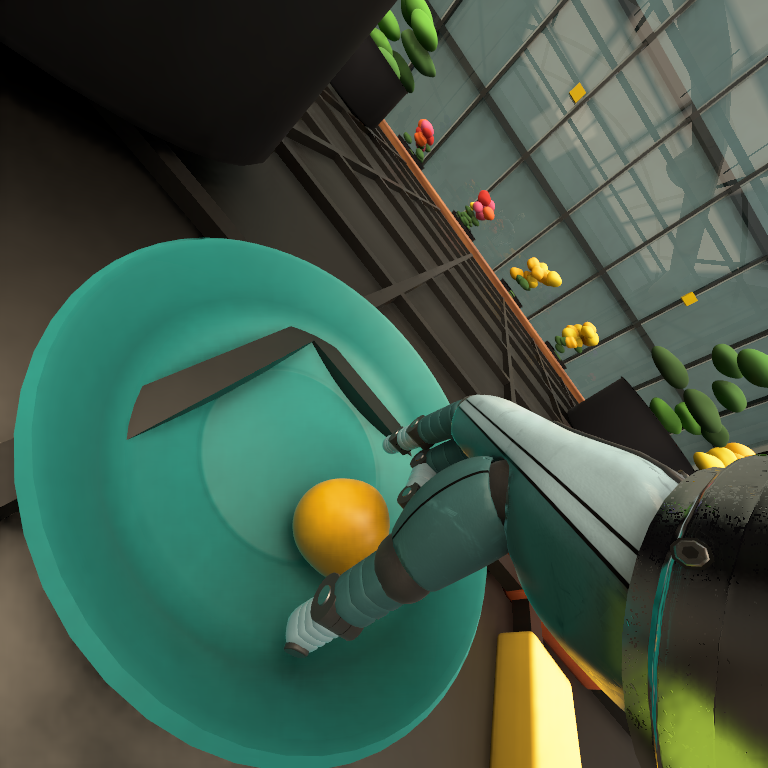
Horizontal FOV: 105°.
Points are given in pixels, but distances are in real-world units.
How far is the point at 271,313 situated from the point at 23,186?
4.84 inches

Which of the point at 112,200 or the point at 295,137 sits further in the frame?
the point at 295,137

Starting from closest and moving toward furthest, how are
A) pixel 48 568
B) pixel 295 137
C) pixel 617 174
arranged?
pixel 48 568, pixel 295 137, pixel 617 174

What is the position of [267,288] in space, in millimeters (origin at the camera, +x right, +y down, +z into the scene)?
(-70, -58, 177)

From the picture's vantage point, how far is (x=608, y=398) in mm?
854

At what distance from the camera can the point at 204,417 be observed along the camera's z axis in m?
0.14

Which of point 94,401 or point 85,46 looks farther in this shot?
point 85,46

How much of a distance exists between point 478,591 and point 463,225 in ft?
7.44

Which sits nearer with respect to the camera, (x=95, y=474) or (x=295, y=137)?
(x=95, y=474)

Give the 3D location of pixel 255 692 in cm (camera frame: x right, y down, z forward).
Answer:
(-3.5, 8.4, 8.0)

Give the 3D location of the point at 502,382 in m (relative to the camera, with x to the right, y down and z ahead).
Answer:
(0.253, -0.003, 0.625)

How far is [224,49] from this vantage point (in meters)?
0.16

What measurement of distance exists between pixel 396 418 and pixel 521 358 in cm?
91.3

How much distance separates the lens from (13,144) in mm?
148

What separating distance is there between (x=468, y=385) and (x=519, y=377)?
1.637 ft

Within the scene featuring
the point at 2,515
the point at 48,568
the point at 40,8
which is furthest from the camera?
the point at 40,8

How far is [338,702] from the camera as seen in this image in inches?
3.53

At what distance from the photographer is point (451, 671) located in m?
0.11

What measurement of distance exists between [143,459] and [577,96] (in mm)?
4551

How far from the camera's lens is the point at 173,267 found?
0.12m

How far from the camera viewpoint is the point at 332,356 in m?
0.22

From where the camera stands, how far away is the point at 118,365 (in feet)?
0.34

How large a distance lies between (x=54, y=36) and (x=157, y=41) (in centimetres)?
4.3
